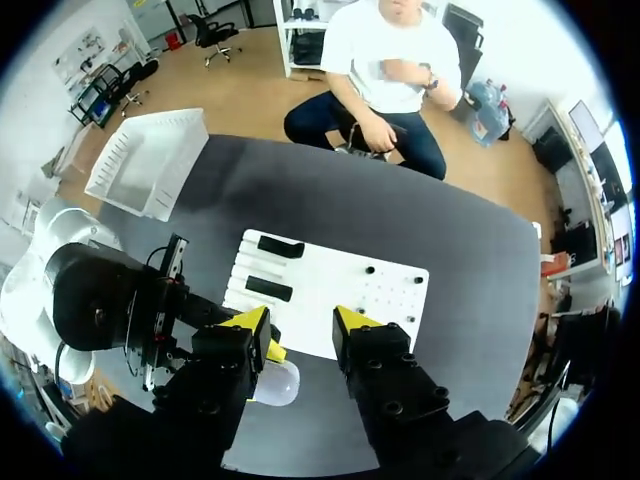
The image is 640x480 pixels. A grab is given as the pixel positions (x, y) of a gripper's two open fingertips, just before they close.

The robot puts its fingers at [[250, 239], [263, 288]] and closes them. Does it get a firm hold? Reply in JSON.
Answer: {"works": false, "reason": "slips"}

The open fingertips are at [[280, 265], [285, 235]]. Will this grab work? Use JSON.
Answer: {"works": true}

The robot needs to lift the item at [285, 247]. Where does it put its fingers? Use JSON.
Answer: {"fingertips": [[278, 264], [286, 236]]}

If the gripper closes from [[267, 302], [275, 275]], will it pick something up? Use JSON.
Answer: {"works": true}

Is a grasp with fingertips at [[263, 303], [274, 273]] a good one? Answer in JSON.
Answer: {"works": true}

